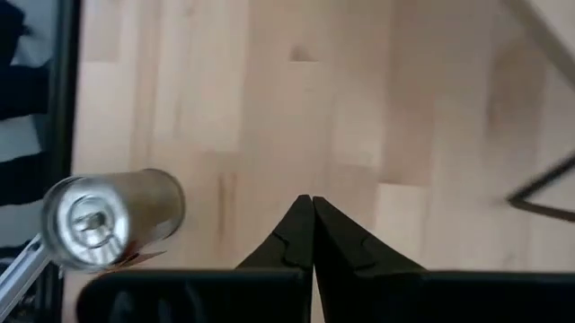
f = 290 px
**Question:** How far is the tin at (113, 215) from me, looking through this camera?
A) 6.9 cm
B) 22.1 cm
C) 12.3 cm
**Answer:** B

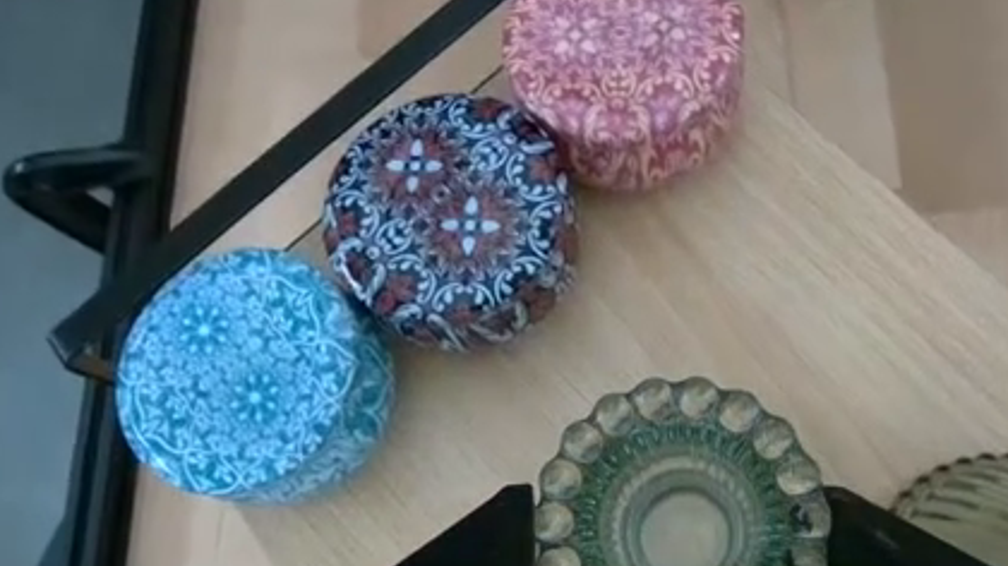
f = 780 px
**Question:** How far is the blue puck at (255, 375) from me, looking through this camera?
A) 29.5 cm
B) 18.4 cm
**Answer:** B

